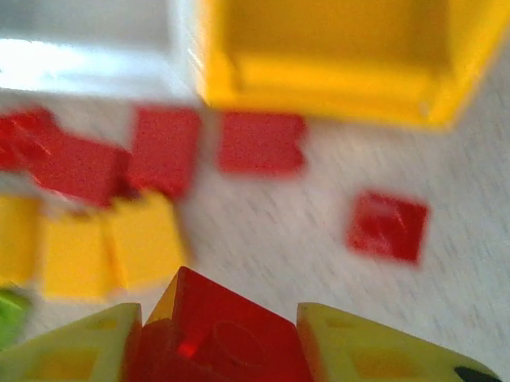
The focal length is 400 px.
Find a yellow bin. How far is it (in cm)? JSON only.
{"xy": [360, 24], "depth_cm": 22.0}
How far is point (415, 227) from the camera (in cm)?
19.2
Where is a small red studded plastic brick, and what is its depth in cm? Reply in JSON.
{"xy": [388, 226], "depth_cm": 19.8}
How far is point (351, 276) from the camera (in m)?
0.21
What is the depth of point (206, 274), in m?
0.22
